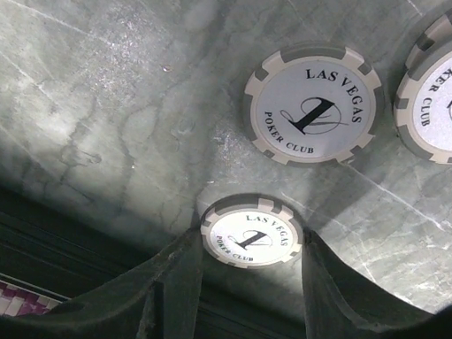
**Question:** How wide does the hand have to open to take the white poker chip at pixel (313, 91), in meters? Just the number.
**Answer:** 0.039

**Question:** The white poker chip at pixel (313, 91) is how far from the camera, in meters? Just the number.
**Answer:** 0.104

